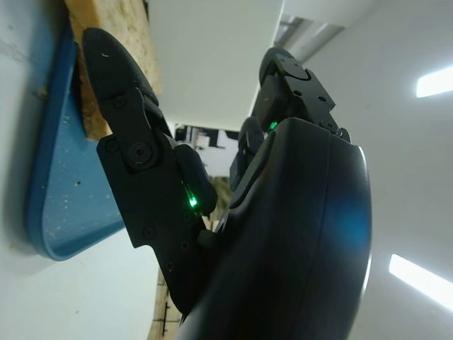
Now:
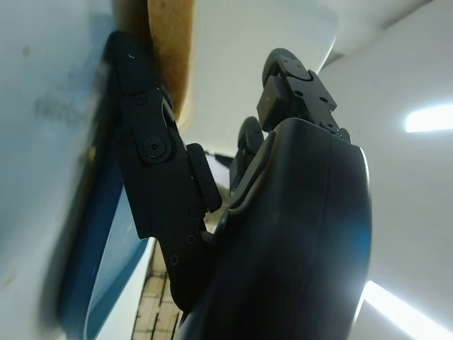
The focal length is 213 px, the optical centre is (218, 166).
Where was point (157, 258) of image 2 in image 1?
hidden
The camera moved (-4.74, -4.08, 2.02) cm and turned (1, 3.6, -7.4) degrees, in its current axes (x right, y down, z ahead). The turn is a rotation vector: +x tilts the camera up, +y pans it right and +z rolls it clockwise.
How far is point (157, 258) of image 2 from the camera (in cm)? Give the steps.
In image 1: hidden, so can't triangulate
Estimated depth ~ 327.9 cm
